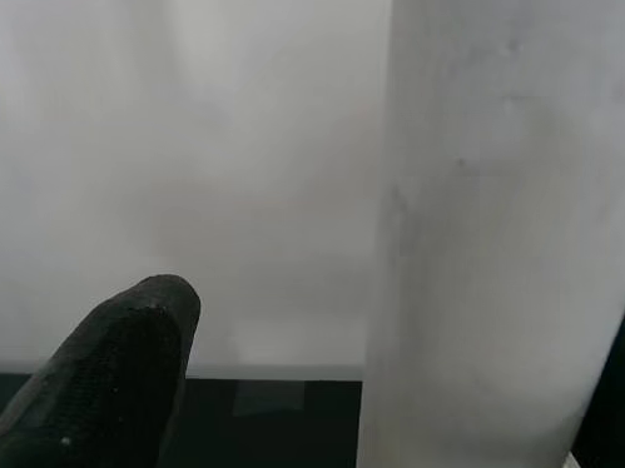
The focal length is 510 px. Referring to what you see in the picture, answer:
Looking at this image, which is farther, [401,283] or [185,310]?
[185,310]

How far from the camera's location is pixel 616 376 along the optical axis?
0.069 metres

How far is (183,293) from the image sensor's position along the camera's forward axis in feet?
0.301

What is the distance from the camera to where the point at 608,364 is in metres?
0.070

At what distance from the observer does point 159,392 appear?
0.073 m

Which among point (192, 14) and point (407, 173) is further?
point (192, 14)

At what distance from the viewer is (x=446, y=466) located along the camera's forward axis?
0.070 meters

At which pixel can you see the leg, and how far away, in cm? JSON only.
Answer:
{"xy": [507, 237], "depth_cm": 5.7}

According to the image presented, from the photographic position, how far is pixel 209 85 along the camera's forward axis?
0.359 meters

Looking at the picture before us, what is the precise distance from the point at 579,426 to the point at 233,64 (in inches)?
12.85

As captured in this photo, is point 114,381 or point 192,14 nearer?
point 114,381

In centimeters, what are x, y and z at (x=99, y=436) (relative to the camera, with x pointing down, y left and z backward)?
(2.5, 2.6, -6.1)

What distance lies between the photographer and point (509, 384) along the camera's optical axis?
0.063 m

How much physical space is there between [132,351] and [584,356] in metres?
0.061

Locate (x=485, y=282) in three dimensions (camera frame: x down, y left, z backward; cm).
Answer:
(0.6, -2.0, -5.9)

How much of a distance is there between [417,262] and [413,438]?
26 mm

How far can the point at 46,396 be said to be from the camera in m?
0.062
